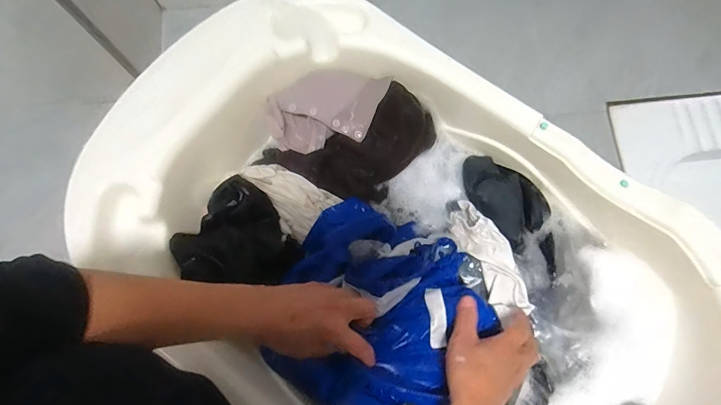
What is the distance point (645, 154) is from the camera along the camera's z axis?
739 mm

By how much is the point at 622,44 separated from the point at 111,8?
90.9 centimetres

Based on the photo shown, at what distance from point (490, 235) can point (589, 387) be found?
9.00 inches

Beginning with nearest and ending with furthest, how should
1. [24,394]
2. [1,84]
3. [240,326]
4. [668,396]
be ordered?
1. [24,394]
2. [240,326]
3. [668,396]
4. [1,84]

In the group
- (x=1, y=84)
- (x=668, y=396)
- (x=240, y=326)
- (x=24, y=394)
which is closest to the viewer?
(x=24, y=394)

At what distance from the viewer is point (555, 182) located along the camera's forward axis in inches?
23.87

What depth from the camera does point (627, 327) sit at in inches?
21.25

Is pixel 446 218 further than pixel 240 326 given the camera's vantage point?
Yes

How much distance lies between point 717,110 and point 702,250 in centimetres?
42.9

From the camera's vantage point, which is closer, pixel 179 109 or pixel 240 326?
pixel 240 326

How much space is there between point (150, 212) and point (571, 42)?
30.90 inches

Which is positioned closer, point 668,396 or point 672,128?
point 668,396

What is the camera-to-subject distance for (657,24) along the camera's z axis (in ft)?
2.431

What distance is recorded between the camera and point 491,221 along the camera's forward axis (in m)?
0.578

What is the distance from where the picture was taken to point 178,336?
14.71 inches

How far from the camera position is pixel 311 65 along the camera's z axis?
0.593 metres

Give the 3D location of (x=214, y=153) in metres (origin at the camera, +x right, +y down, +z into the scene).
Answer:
(-0.206, -0.070, 0.575)

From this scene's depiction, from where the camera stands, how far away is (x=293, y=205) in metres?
0.557

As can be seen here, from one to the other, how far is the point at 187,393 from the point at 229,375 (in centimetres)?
4.6

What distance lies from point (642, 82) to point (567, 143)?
0.371m

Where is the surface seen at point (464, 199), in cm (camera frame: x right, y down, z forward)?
(15.4, -0.4, 60.6)

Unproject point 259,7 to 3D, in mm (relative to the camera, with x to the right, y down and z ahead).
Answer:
(-143, -276, 579)

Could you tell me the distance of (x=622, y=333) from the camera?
54.0 centimetres
